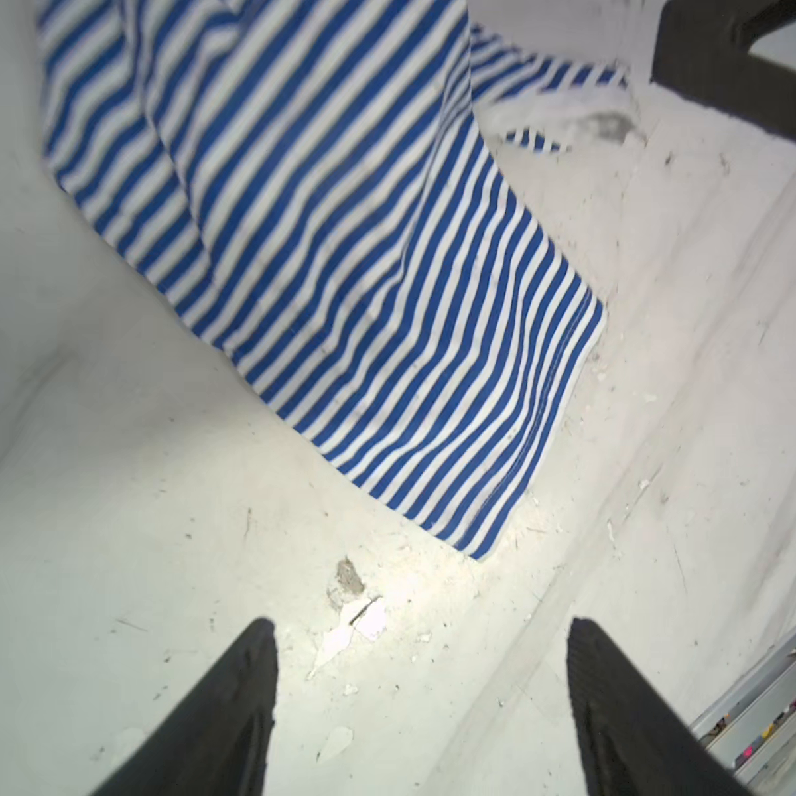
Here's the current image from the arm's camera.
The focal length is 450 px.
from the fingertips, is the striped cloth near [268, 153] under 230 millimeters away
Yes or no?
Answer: yes
